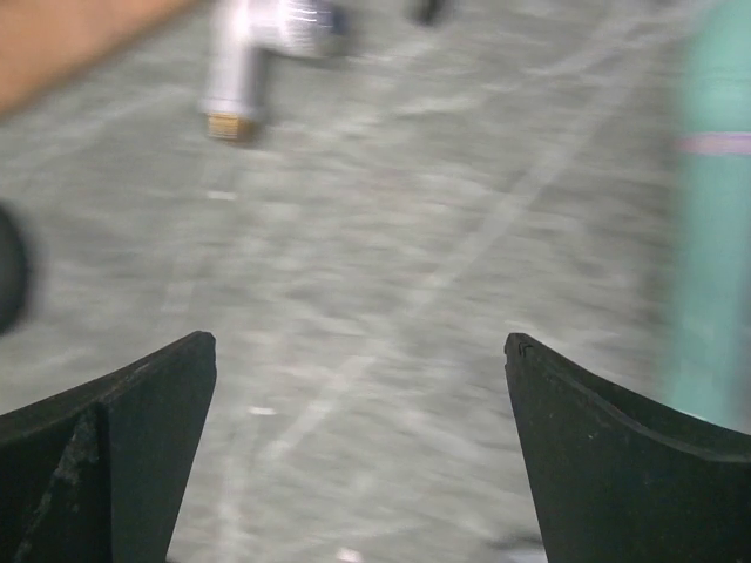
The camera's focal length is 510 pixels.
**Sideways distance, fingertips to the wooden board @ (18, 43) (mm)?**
253 mm left

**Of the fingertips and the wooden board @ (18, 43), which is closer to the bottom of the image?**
the fingertips

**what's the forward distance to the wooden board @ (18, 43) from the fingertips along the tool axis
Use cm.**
around 27.9 cm

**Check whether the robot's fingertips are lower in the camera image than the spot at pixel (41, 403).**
no

